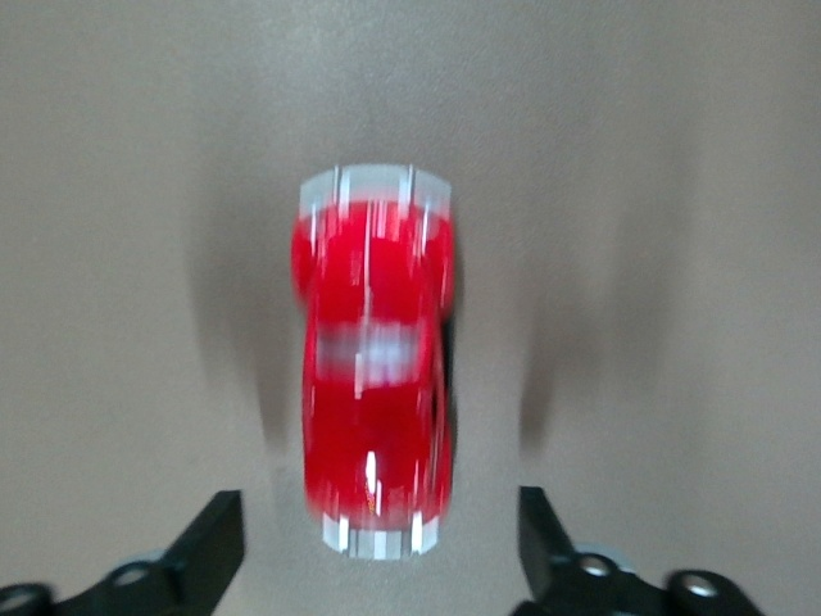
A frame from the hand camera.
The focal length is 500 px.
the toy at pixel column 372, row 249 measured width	4 cm
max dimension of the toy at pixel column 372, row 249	11 cm
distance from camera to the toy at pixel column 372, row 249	13 cm
